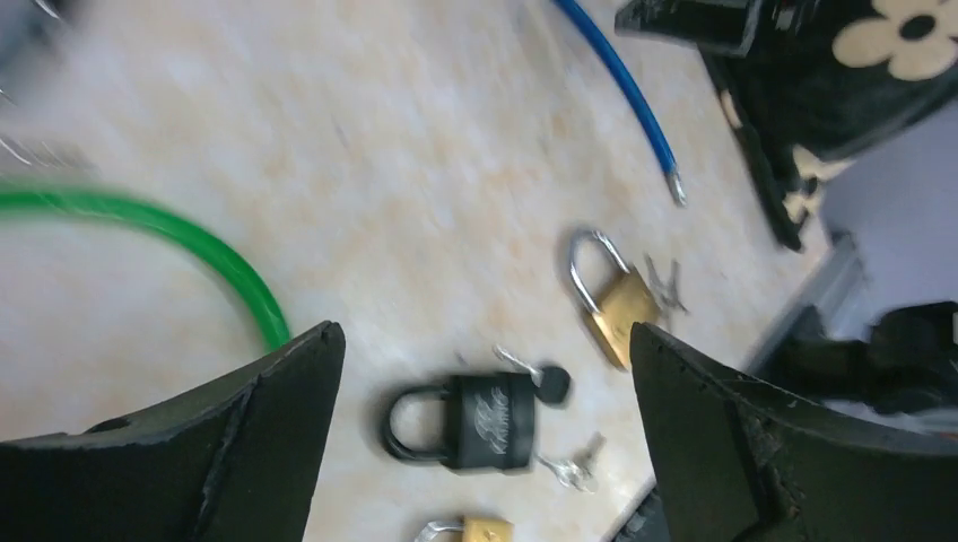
Is the lock at (624, 305) to your left, gripper-wise?
no
What lateral offset do the fingertips have to make up to be aligned with the black padlock at (490, 400) in centimeters?
right 0.2 centimetres
What's the range from the camera to the black padlock at (490, 400) in centimeters?
approximately 26.4 centimetres
